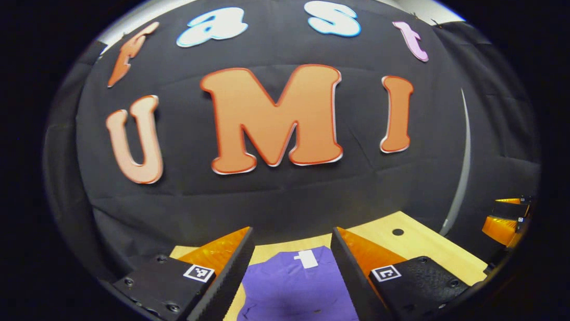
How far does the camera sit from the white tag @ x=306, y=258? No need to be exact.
0.52 m.
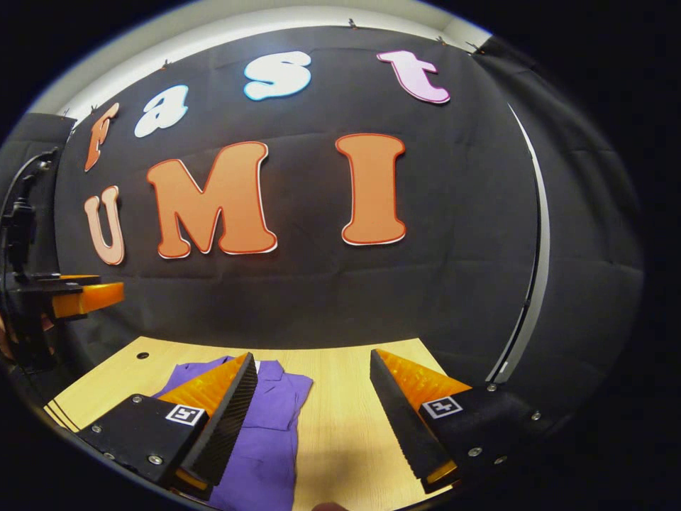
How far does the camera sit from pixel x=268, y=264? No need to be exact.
0.55 m.
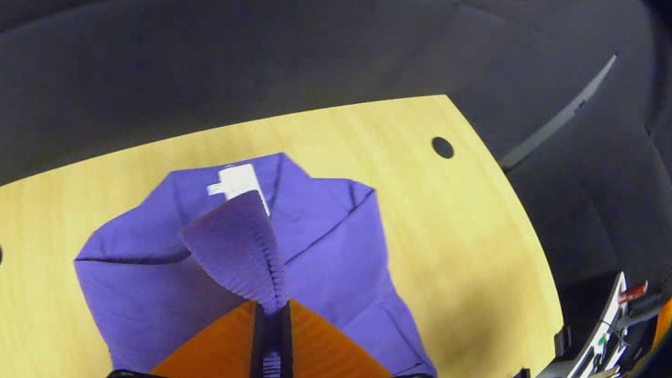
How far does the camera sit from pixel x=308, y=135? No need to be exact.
0.51 m.
